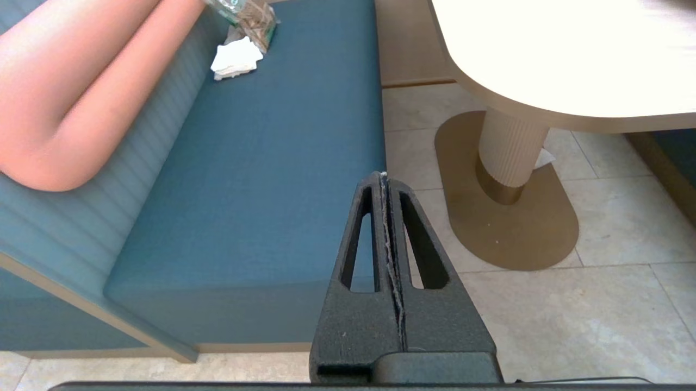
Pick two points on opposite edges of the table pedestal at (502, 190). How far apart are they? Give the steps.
Real span: about 39.0 cm
Endpoints: (446, 202), (558, 179)
Apparent span = sqrt((558 - 446)^2 + (202 - 179)^2) = 114 px
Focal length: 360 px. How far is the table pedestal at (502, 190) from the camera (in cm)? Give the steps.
Depth = focal length * real span / apparent span = 360 * 39.0 / 114 = 123.2 cm
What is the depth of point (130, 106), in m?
0.69
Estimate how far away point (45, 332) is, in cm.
84.0
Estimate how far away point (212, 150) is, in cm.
84.1
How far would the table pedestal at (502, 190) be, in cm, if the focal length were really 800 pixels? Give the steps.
Depth = focal length * real span / apparent span = 800 * 39.0 / 114 = 273.7 cm
